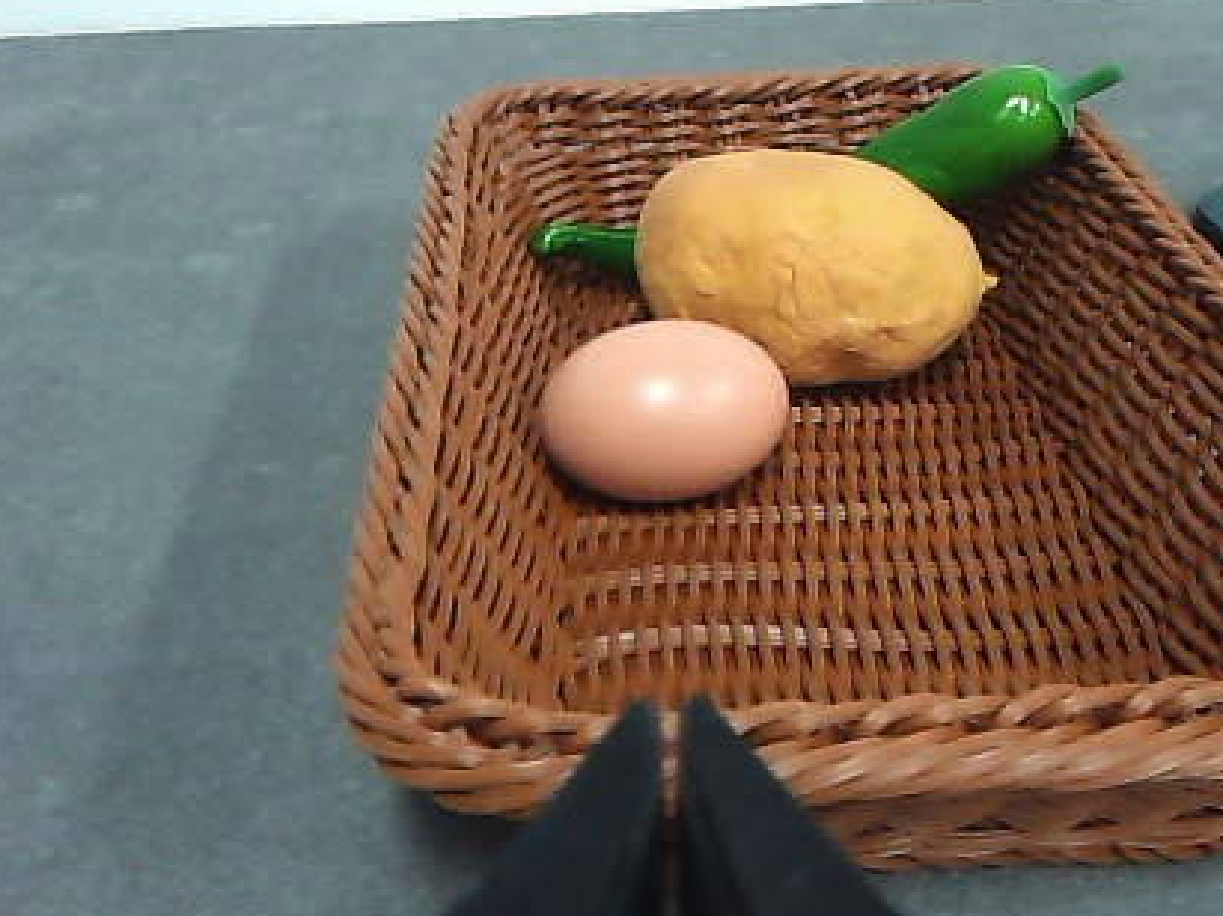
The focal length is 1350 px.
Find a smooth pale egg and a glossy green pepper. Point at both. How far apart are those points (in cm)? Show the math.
Smooth pale egg: pixel (665, 411), depth ≈ 31.2 cm
Glossy green pepper: pixel (1001, 117), depth ≈ 38.9 cm
Offset in the image plane ≈ 12.8 cm
Depth offset = 38.9 − 31.2 = 7.7 cm
Straight-line distance = √(offset in the image plane² + depth offset²) = √(12.8² + 7.7²) = 14.9 cm
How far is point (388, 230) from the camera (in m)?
0.49
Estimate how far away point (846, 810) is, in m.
0.22
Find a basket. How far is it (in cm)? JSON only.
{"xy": [1081, 590], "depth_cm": 30.6}
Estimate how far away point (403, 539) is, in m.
0.24
